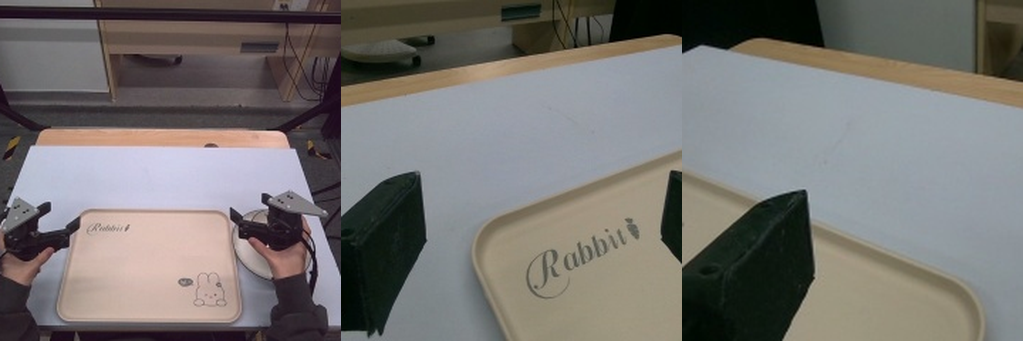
Q1. How far away from the viewer does pixel (832, 310) sit?
[A] 53.6 cm
[B] 254.3 cm
[C] 24.6 cm
[D] 116.7 cm
A1. C

Q2. What's the 3D distance pixel (692, 75) to pixel (954, 117)?
[A] 37.2 cm
[B] 22.7 cm
[C] 61.0 cm
A2. A

Q3. distance from camera to pixel (810, 290)?
[A] 14.2 cm
[B] 26.1 cm
A3. B

Q4. Need the closer of pixel (954, 117) and pixel (692, 75) to the camera.
[A] pixel (954, 117)
[B] pixel (692, 75)
A4. A

Q5. Quick one: depth of pixel (1014, 146)?
[A] 34.1 cm
[B] 146.0 cm
[C] 302.1 cm
[D] 70.5 cm
A5. A

Q6. Is pixel (1001, 259) more than 41 cm from where the picture was taken?
[A] No
[B] Yes
A6. A

Q7. If you stretched a string from pixel (810, 290) straight to pixel (832, 310), how long would it be?
[A] 2.2 cm
[B] 4.3 cm
A7. A

